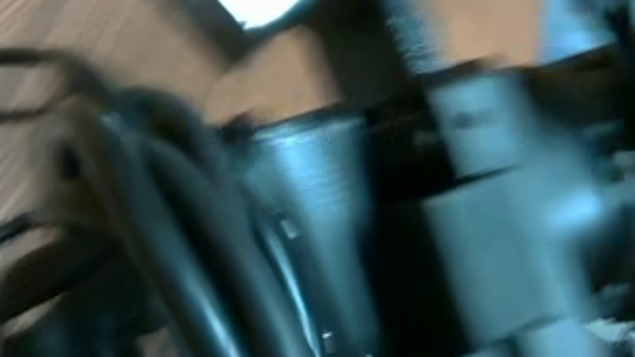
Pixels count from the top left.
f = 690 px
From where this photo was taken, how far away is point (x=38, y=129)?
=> approximately 31.1 cm
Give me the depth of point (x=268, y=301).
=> approximately 7.8 cm
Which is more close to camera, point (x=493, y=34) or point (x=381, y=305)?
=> point (x=381, y=305)
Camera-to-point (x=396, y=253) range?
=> approximately 12.5 cm
